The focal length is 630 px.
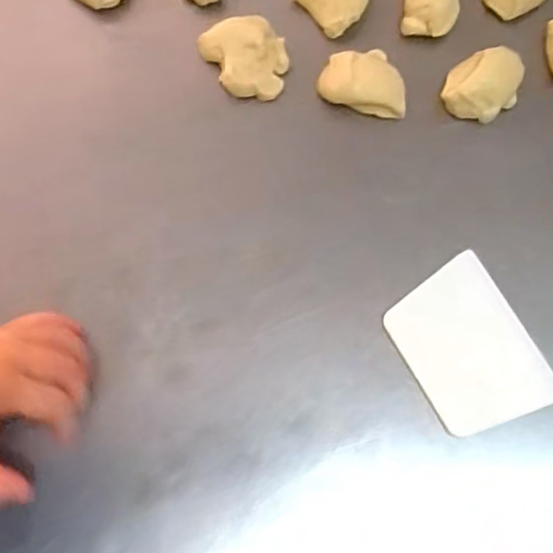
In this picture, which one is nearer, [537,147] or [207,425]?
[207,425]

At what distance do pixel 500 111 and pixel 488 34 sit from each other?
86mm

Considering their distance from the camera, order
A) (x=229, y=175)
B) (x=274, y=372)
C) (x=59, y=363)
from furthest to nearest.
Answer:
1. (x=229, y=175)
2. (x=274, y=372)
3. (x=59, y=363)

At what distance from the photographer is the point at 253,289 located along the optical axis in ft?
1.689

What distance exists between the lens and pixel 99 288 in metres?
0.518

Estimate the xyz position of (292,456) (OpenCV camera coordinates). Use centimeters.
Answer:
(1.2, 13.6, 47.6)

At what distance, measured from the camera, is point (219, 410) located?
48.4 centimetres

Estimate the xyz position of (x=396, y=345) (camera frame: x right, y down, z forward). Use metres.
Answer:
(0.094, 0.055, 0.498)

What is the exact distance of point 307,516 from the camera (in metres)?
0.467

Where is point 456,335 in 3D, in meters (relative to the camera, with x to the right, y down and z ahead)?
(0.141, 0.046, 0.495)

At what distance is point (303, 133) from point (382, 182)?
8.2 cm

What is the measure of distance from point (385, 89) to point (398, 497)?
326mm

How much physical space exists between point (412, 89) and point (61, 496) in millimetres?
444

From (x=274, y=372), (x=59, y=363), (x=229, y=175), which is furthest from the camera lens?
(x=229, y=175)

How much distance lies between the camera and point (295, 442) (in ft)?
1.569

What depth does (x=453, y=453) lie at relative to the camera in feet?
1.585

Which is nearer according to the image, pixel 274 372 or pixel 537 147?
pixel 274 372

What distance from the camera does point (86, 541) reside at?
0.468 meters

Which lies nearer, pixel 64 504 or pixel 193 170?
pixel 64 504

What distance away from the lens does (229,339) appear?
1.642 feet

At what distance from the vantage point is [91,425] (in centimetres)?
48.0

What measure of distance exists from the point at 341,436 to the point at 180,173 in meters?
0.260

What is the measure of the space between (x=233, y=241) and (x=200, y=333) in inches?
3.27
